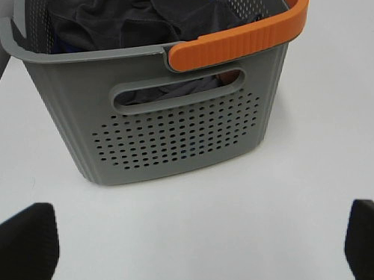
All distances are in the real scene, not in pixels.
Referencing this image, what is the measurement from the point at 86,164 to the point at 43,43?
6.22 inches

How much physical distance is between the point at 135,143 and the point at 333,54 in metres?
0.380

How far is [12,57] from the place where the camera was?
60.0 centimetres

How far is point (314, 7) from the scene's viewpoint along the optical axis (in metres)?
0.671

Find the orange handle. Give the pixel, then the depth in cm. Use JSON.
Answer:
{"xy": [264, 31], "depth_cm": 29.5}

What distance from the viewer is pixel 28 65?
287 millimetres

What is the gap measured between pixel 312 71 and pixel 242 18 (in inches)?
5.76

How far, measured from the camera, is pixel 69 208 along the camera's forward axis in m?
0.416

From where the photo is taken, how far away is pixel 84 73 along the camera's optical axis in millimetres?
288

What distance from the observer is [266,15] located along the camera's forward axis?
40.5cm

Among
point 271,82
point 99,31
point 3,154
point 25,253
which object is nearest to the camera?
point 25,253

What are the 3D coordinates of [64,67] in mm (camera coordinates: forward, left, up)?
(282, 92, 55)

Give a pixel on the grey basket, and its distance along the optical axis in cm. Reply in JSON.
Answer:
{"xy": [180, 137], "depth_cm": 37.6}

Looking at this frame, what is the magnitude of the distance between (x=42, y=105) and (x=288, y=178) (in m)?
0.346

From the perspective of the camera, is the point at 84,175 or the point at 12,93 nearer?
the point at 84,175

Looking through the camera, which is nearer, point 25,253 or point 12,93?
point 25,253

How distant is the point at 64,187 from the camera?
43.5 cm

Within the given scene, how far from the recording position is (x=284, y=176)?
432 mm

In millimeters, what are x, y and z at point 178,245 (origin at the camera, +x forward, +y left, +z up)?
(382, 9, -108)
